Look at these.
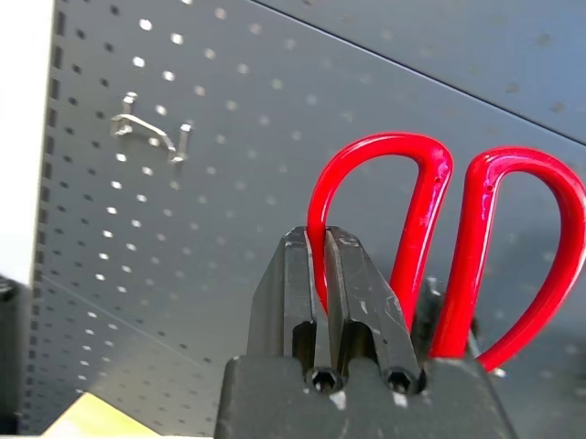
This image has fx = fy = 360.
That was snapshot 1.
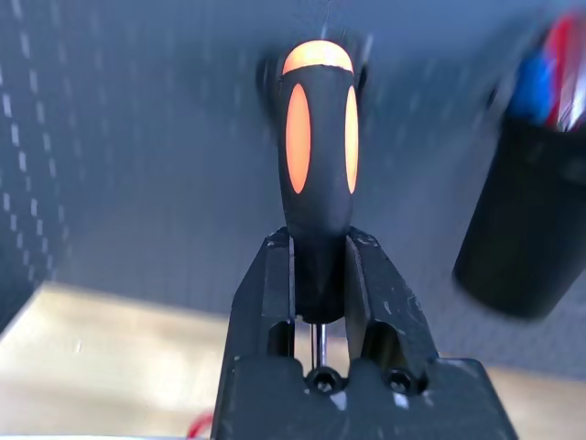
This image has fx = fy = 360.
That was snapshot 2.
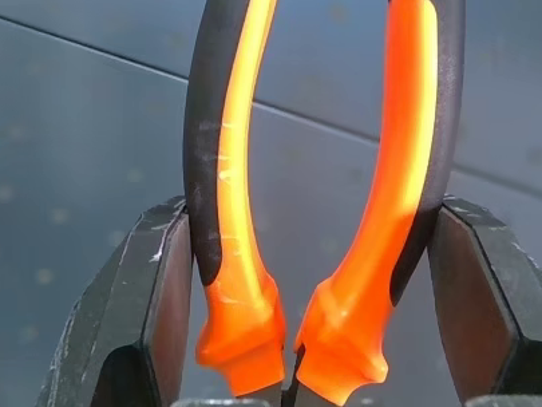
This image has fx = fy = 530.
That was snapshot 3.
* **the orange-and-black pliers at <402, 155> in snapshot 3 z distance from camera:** 117 mm
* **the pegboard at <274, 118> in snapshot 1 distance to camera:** 231 mm
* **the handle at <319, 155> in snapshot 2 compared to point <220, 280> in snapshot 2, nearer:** the handle at <319, 155> in snapshot 2
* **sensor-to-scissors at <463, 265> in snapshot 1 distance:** 101 mm
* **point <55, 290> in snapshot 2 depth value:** 391 mm
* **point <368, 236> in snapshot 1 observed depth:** 240 mm
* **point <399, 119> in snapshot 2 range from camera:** 258 mm
